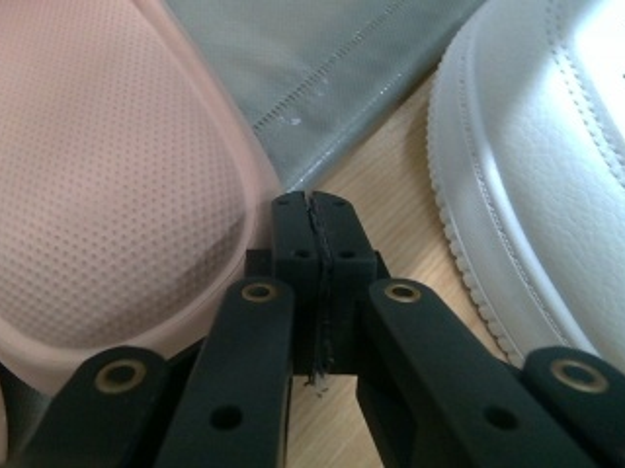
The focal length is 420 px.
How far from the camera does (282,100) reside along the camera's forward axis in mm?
151

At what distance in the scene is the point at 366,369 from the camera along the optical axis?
0.080m

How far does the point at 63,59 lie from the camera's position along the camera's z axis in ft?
0.362

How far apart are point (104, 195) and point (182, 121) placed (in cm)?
2.8

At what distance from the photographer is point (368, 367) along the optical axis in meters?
0.078

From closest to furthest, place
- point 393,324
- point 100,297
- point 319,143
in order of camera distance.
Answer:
1. point 393,324
2. point 100,297
3. point 319,143

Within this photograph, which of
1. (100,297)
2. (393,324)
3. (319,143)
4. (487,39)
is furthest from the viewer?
(319,143)

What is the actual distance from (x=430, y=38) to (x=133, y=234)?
5.37 inches

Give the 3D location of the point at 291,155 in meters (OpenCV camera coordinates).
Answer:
(-0.007, -0.027, 0.143)

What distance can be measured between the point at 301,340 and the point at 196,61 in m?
0.082

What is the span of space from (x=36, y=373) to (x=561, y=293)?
12.1 cm

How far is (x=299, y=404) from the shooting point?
0.118m

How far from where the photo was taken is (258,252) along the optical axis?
95 millimetres

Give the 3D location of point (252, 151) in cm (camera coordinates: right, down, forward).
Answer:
(-1.5, -2.0, 10.1)

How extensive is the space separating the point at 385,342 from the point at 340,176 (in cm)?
8.9

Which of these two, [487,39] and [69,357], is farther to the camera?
[487,39]

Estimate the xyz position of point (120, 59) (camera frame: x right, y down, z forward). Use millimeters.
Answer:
(-53, -48, 112)

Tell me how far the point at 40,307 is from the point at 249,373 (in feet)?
0.198

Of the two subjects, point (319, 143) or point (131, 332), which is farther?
point (319, 143)

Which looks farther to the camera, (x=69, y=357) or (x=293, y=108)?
(x=293, y=108)

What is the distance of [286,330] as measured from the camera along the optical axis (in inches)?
2.53

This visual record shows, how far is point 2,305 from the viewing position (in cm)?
8.7

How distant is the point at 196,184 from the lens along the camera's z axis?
0.101 meters
